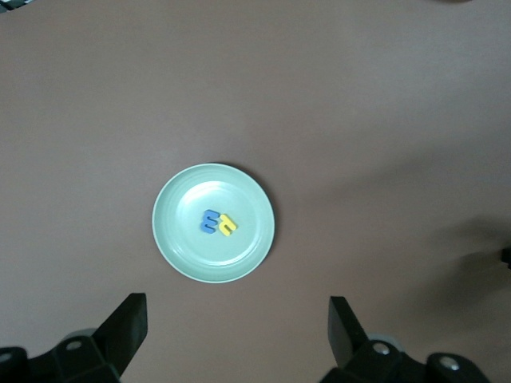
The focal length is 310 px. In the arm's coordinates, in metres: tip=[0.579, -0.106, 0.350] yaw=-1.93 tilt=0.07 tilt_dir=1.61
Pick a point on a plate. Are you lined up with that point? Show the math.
Plate: pixel (213, 219)
Spot straight below the gripper: (265, 209)
Gap right in the image ≈ -0.088 m
Gap up in the image ≈ -0.019 m
Image right, in the arm's axes = (cos(yaw), sin(yaw)) = (cos(-1.93), sin(-1.93)) = (-0.352, -0.936)
Image up, in the arm's axes = (-sin(yaw), cos(yaw)) = (0.936, -0.352)
Move = gap right × image right + gap up × image up = -0.088 × (-0.352, -0.936) + (-0.019) × (0.936, -0.352) = (0.013, 0.089) m
Target = tip + move = (0.579, -0.106) + (0.013, 0.089) = (0.592, -0.017) m
Distance to move = √(0.013² + 0.089²) = 0.090 m
Lined up (within 0.02 m)? 0.090 ≥ 0.02, so no
